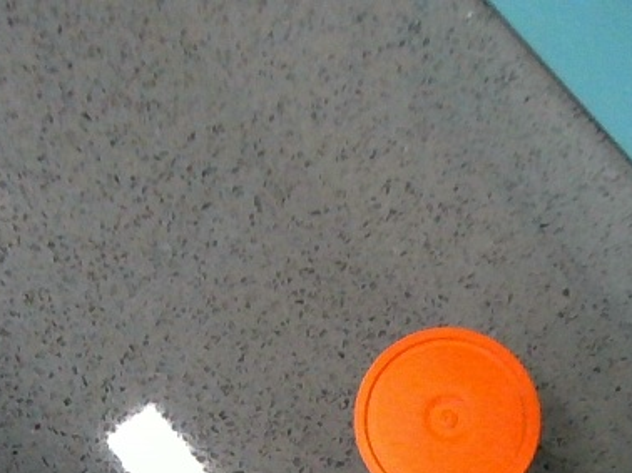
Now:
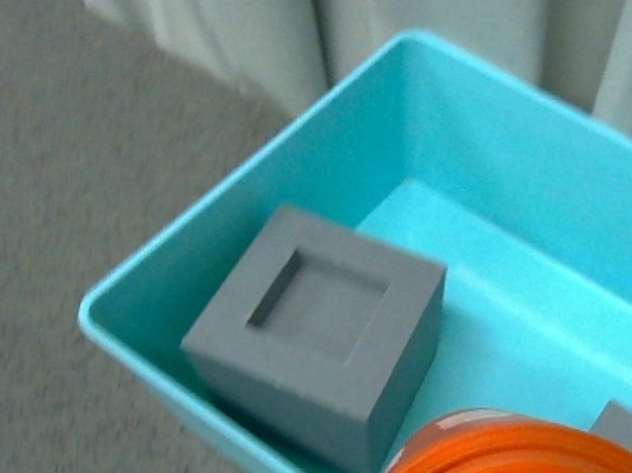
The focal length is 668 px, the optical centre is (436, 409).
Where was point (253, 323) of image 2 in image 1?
out of view
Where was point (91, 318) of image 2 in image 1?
out of view
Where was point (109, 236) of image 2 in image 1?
out of view
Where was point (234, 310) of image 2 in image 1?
out of view
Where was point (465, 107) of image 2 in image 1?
out of view
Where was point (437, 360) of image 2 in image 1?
out of view
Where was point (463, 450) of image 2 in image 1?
moved
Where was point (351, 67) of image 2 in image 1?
out of view
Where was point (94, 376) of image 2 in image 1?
out of view
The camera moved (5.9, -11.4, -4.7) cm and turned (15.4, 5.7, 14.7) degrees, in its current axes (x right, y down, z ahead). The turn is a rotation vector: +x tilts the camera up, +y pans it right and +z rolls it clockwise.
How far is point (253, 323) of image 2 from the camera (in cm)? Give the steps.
Match in image 1: out of view, so can't triangulate
Depth: about 29.5 cm
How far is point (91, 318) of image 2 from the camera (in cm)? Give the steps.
Match in image 1: out of view, so can't triangulate
Depth: about 26.8 cm
